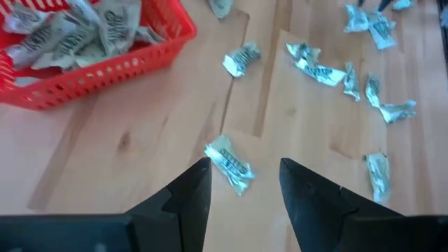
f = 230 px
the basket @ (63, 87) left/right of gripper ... left
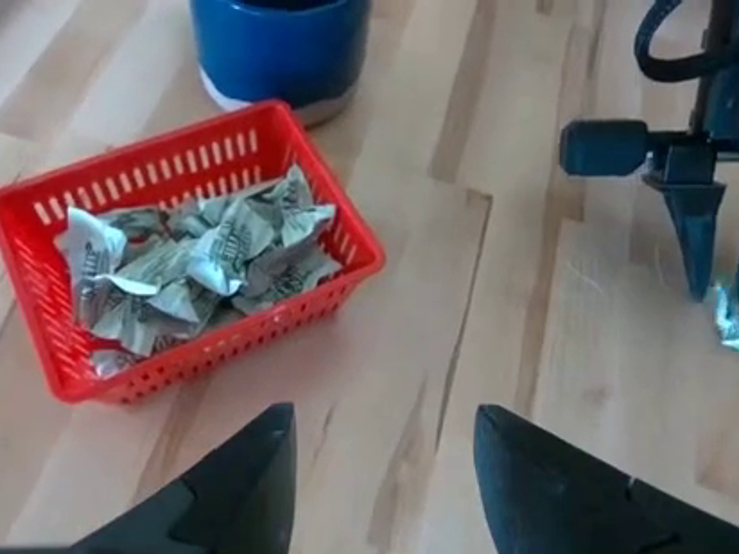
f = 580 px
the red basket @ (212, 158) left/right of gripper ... left
